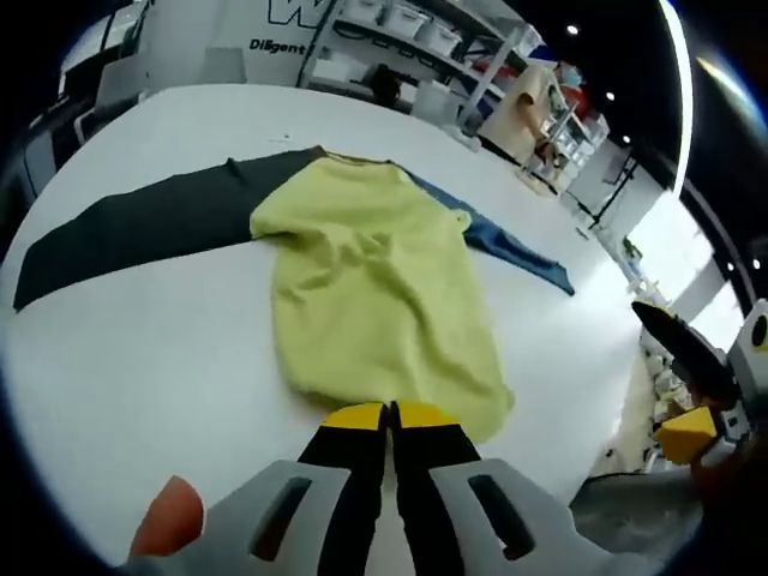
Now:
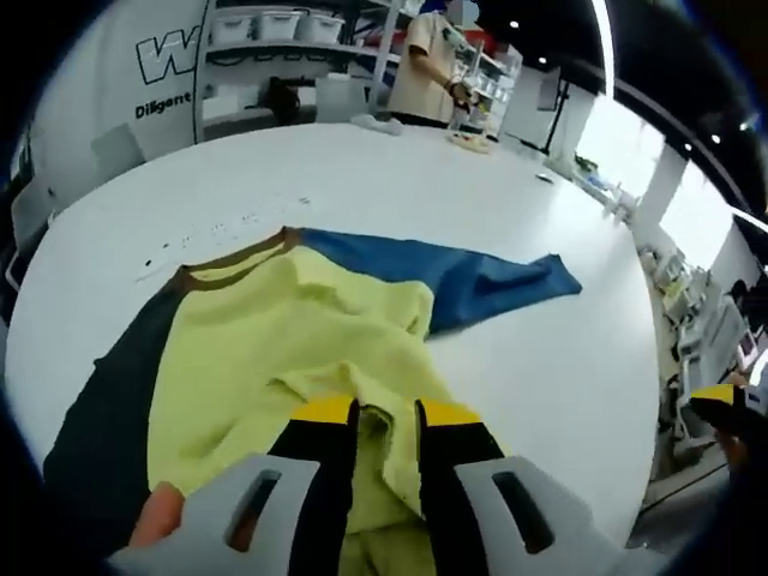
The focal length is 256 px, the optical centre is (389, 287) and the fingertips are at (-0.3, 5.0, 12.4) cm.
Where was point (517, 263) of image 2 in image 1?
[530, 249]
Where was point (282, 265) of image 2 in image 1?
[389, 169]
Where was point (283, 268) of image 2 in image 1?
[390, 170]
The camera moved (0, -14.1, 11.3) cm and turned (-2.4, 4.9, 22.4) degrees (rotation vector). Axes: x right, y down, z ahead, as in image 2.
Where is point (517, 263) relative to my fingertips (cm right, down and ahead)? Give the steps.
Match in image 1: (530, 249)
Lens distortion: too large to triangulate
Depth: about 31.2 cm
Right of the camera: about 17.2 cm
Down from the camera: about -3.3 cm
From the fingertips = (right, down, depth) - fingertips = (17.2, -3.3, 31.2) - (-0.3, 5.0, 12.4) = (17.5, -8.3, 18.8) cm
Would the fingertips close on that exact spot? no
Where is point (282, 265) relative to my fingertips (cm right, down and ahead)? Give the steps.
Match in image 1: (389, 169)
Lens distortion: too large to triangulate
Depth: about 20.5 cm
Right of the camera: about -9.2 cm
Down from the camera: about -1.9 cm
From the fingertips = (right, down, depth) - fingertips = (-9.2, -1.9, 20.5) - (-0.3, 5.0, 12.4) = (-8.9, -6.9, 8.1) cm
Would the fingertips close on that exact spot? no
